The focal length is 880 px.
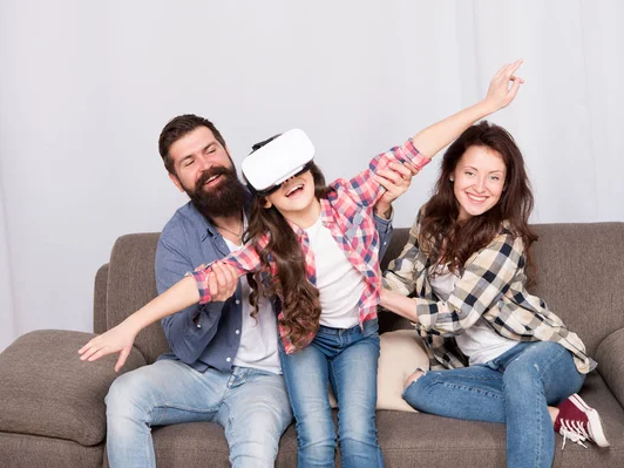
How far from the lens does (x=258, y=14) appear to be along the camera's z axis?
3.16m

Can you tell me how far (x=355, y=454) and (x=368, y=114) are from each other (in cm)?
146

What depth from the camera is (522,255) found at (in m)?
2.37

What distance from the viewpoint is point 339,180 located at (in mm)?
2370

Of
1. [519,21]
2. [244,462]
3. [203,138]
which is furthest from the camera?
[519,21]

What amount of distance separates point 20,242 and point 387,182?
1801mm

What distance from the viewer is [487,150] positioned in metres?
2.35

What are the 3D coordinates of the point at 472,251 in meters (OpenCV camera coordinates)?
(0.43, 0.05, 2.36)

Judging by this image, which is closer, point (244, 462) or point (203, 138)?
point (244, 462)

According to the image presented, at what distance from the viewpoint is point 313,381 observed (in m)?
2.25

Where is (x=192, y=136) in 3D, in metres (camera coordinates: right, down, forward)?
(-0.33, -0.27, 2.45)

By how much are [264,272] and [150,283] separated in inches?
23.1

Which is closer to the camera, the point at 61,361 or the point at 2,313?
the point at 61,361

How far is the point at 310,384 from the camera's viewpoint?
7.36 ft

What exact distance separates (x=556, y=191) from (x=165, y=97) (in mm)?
1473

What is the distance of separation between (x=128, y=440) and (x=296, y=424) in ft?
1.37

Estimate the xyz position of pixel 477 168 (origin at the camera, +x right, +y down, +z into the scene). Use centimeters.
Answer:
(44, -17, 234)

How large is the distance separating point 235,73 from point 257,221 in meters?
1.13

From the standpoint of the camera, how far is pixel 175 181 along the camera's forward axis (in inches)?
99.1

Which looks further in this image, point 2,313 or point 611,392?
point 2,313

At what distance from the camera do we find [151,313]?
2062 millimetres

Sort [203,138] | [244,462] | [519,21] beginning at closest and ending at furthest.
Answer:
[244,462] → [203,138] → [519,21]

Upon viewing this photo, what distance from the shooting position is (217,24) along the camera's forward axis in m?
3.17
